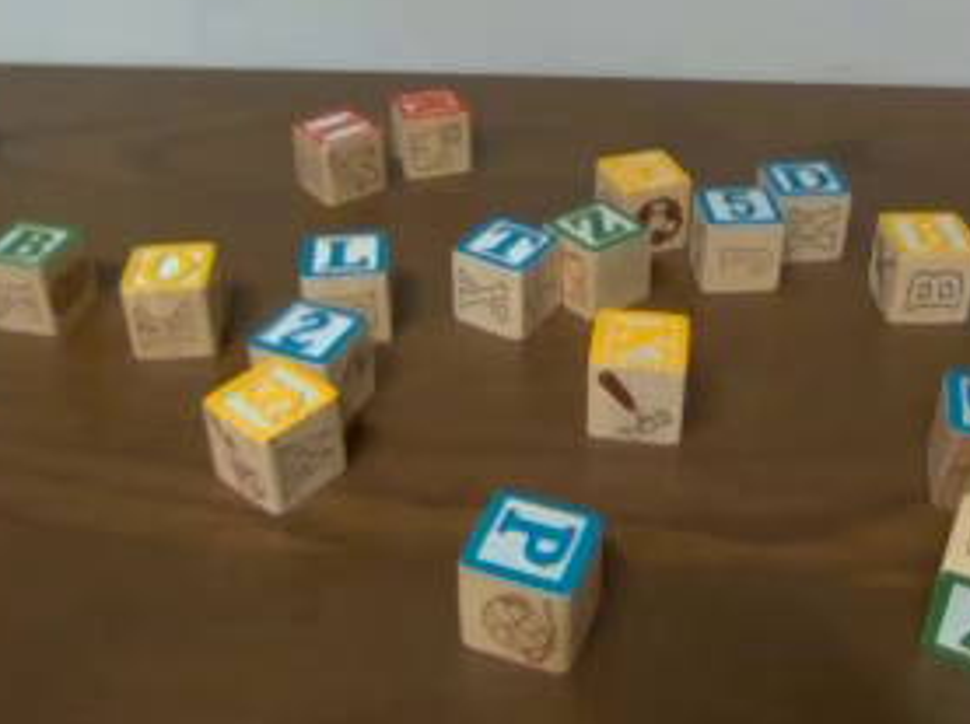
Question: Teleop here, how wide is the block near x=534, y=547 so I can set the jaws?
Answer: 3.5 centimeters

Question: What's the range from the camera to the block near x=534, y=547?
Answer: 28.5 centimeters

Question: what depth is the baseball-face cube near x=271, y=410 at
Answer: 33.2 centimeters

